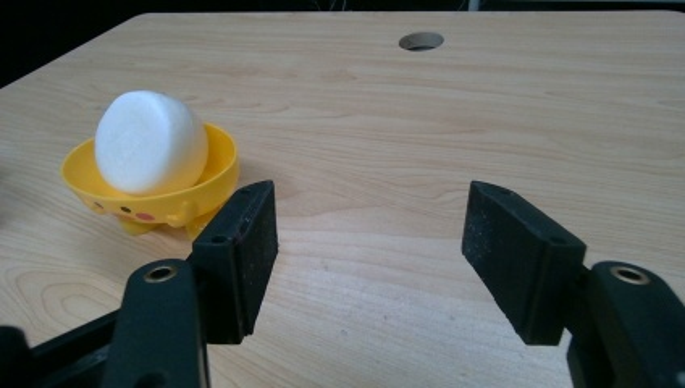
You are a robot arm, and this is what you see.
From where this photo was taken, how far away is the point at <503, 343>?
=> 166 mm
Q: distance between the bowl at <163, 207> and the point at <496, 138>?
=> 233 mm
am i right that the bowl at <163, 207> is further from camera than the point at <52, 180>
=> No
is the camera less than 42 mm away from the point at <220, 274>
=> No
Camera-to-point at <668, 172> range?
=> 220 mm
is the point at <96, 41> closer than 1400 mm to the camera
=> Yes
Is distance camera to the point at <496, 138> smaller than 100 mm?
=> No
how far between the point at <668, 172> and the point at <220, 274>
=> 276 mm
